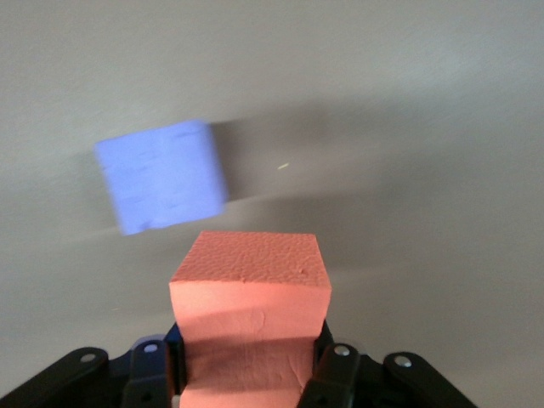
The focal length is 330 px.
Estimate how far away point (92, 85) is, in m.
0.23
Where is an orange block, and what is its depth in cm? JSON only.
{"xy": [250, 285], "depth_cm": 11.6}
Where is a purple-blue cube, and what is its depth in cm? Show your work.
Pixel: (160, 176)
Edges: (151, 129), (173, 225)
Size in the image = sqrt((173 - 151)^2 + (225 - 129)^2) = 98 px
Real size: about 5.8 cm
Distance = focal length * real size / size in the image = 330 * 5.8 / 98 = 19.5 cm
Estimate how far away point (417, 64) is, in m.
0.25
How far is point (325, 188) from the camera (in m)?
0.27
